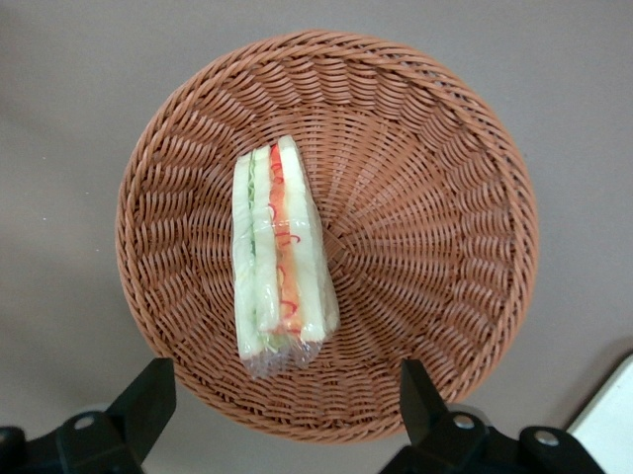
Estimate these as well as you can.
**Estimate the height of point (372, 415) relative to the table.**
Its height is 5cm.

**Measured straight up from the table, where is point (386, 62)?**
It's 6cm up.

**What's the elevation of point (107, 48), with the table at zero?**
Its height is 0cm.

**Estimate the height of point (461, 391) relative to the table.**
Its height is 6cm.

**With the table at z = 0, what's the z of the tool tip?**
I'd estimate 16cm.

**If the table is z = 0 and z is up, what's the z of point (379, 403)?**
It's 4cm up.

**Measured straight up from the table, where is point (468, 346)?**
Its height is 5cm.

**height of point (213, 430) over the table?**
It's 0cm up.

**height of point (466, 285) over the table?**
It's 2cm up.

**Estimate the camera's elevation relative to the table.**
It's 31cm up.

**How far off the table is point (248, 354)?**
Its height is 13cm.

